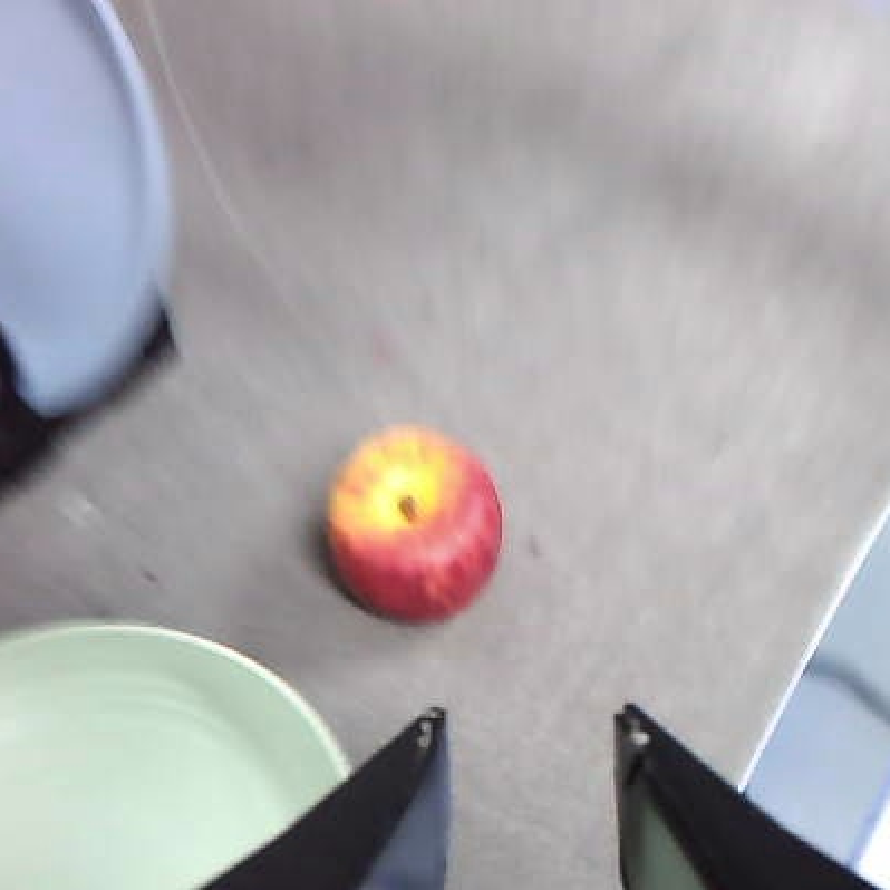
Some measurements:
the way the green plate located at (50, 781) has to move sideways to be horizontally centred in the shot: right.
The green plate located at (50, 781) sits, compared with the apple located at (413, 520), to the left in the photo.
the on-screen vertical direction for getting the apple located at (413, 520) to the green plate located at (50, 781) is down
